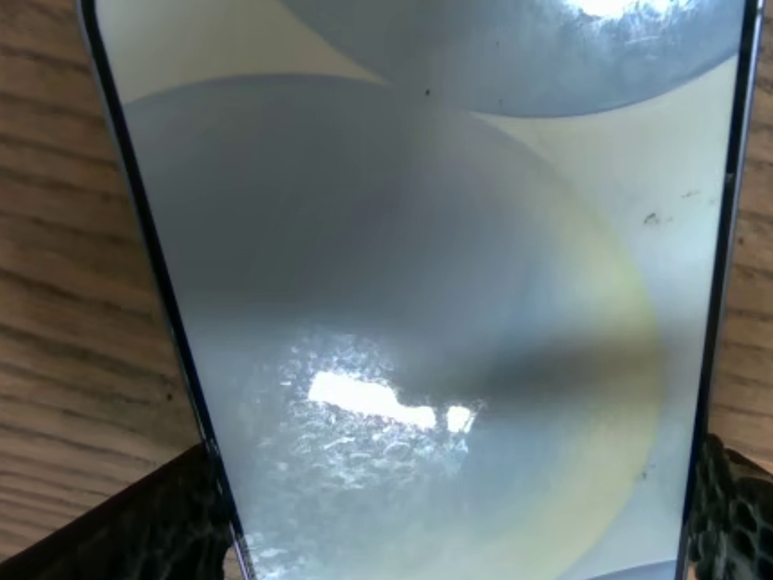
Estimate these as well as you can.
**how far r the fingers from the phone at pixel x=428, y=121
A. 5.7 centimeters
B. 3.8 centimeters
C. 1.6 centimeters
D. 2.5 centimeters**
A

